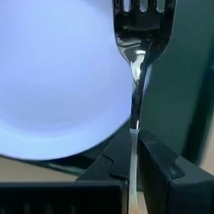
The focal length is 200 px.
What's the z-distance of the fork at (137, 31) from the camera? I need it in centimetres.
9.5 centimetres

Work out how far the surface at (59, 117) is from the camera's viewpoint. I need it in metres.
0.263 metres

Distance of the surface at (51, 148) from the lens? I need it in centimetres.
24.5 centimetres

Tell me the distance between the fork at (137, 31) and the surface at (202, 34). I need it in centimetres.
25.6 centimetres

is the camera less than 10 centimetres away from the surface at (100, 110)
no

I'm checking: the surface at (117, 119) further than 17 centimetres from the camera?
yes

